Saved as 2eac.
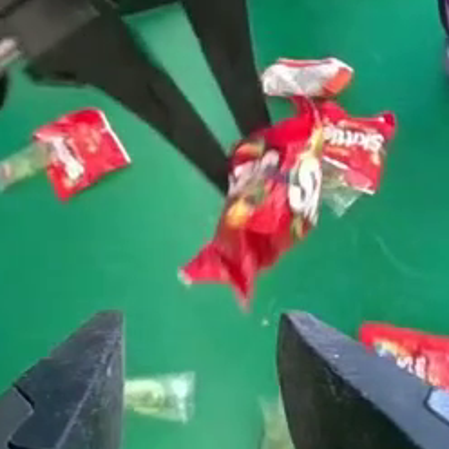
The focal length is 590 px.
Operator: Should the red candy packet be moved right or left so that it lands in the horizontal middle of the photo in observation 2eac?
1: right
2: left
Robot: 1: right
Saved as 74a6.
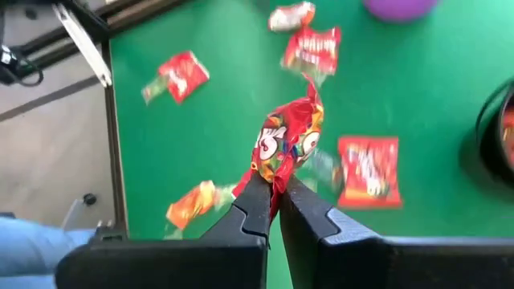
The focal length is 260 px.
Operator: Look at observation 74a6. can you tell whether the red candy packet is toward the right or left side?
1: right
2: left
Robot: 1: right
